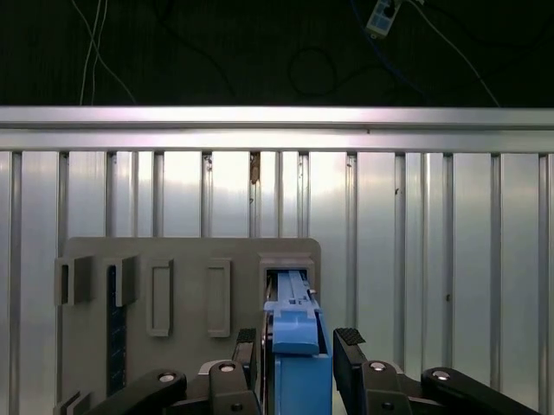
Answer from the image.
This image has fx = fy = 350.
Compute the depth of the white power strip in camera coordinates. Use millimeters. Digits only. 1117
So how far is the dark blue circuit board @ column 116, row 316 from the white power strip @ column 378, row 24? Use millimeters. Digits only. 1195
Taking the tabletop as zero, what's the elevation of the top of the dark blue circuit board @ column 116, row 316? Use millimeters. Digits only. 28
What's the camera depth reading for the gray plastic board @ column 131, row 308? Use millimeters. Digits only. 275
